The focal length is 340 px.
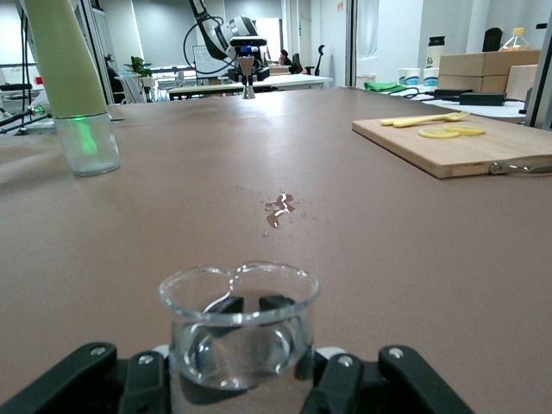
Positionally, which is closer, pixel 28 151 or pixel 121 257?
pixel 121 257

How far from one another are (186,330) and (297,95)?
1401mm

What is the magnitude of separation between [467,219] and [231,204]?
0.220 m

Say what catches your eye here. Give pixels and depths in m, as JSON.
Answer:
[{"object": "tablecloth", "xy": [388, 260], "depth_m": 0.236}]

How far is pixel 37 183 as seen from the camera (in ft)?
1.526

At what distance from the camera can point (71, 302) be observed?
21.3 centimetres

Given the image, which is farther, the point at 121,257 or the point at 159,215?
the point at 159,215

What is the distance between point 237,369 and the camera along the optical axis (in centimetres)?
9.7

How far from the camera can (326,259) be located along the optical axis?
0.242m

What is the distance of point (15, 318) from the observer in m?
0.201

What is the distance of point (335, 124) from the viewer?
2.415 feet

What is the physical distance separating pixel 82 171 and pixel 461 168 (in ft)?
1.655

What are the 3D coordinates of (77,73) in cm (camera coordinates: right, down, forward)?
(-26.8, -17.9, 44.0)

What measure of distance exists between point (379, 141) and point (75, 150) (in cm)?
45.8

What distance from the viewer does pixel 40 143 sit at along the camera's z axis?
75.6 centimetres

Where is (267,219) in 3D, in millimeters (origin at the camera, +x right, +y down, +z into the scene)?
(-10, 10, 309)

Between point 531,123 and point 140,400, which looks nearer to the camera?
point 140,400

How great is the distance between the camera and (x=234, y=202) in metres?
0.353
